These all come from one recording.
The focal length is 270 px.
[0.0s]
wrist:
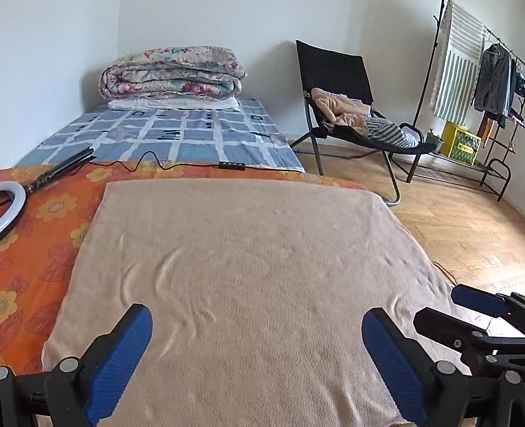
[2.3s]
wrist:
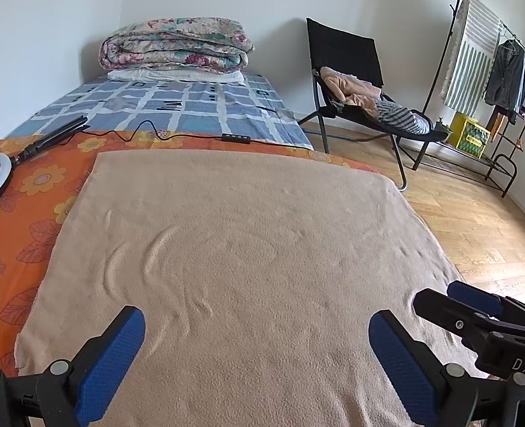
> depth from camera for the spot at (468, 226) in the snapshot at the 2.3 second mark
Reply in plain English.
Measured from the camera, the spot at (468, 226) in the snapshot at the 2.3 second mark is 127 centimetres away.
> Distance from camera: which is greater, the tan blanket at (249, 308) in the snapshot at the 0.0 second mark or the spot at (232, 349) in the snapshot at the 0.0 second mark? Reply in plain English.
As for the tan blanket at (249, 308) in the snapshot at the 0.0 second mark and the spot at (232, 349) in the snapshot at the 0.0 second mark, the farther away is the tan blanket at (249, 308) in the snapshot at the 0.0 second mark.
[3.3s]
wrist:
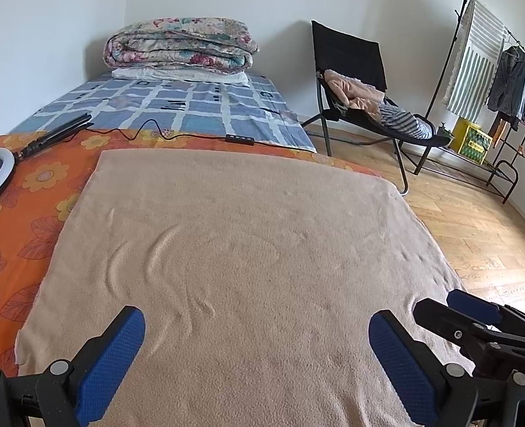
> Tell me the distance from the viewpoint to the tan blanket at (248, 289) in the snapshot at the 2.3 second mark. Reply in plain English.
In camera coordinates, the tan blanket at (248, 289) in the snapshot at the 2.3 second mark has a depth of 31 centimetres.
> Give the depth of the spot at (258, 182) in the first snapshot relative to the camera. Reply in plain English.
Along the camera's viewing axis, the spot at (258, 182) in the first snapshot is 62 centimetres out.
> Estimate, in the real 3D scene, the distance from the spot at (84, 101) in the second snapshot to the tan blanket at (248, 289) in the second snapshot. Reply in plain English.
The distance from the spot at (84, 101) in the second snapshot to the tan blanket at (248, 289) in the second snapshot is 99 centimetres.
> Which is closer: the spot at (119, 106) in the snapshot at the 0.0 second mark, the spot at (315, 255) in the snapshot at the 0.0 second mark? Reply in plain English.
Of the spot at (119, 106) in the snapshot at the 0.0 second mark and the spot at (315, 255) in the snapshot at the 0.0 second mark, the one in front from the camera's view is the spot at (315, 255) in the snapshot at the 0.0 second mark.
